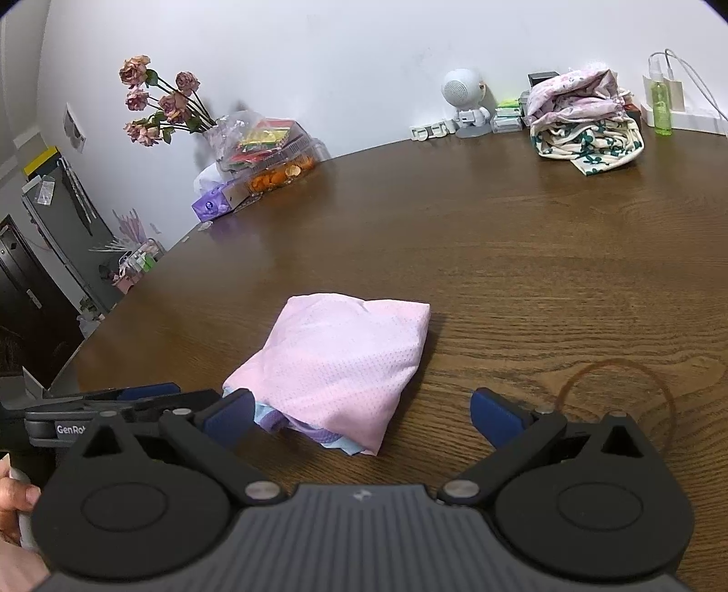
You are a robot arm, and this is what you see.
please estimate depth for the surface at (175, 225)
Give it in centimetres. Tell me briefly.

The surface at (175, 225) is at a depth of 160.1cm.

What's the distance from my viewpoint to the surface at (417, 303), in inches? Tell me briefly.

Seen from the camera, the surface at (417, 303) lies at a depth of 9.6in.

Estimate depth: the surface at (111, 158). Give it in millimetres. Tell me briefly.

Measured from the camera, the surface at (111, 158) is 1486mm away.

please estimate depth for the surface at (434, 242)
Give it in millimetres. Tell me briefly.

The depth of the surface at (434, 242) is 340mm.

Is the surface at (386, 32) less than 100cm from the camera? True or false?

True

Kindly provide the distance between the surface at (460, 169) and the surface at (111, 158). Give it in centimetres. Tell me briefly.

The distance separating the surface at (460, 169) and the surface at (111, 158) is roughly 209.3cm.

